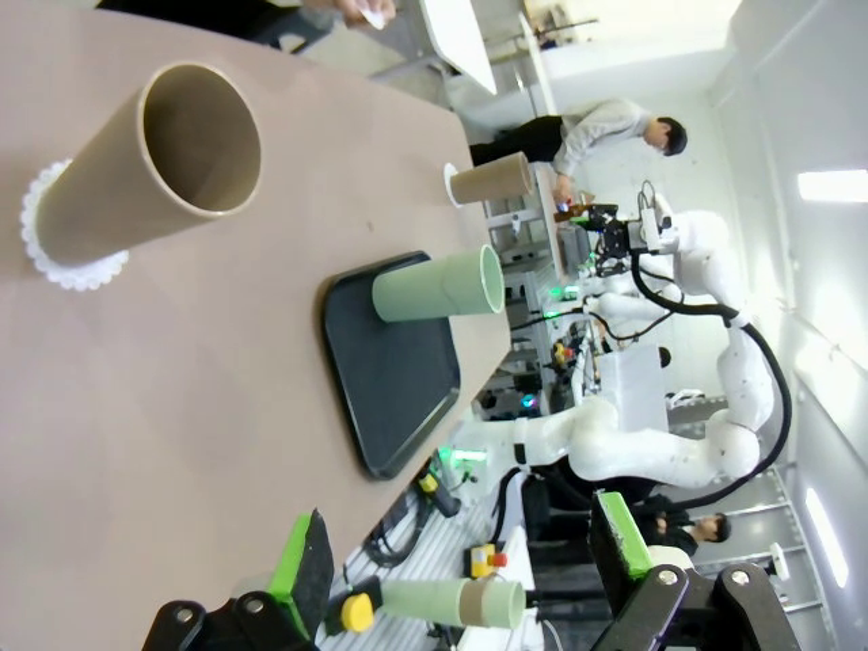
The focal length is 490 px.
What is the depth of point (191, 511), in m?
0.347
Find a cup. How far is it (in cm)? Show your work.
Pixel: (463, 284)
Opposite edges: (372, 289), (502, 277)
Size in the image = √((502 - 372)² + (289 - 277)²) = 131 px
Actual size ≈ 17.2 cm
Distance from the camera = focal length · actual size / size in the image = 490 · 17.2 / 131 = 64.3 cm
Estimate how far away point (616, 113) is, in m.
2.350
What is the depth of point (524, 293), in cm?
269.9
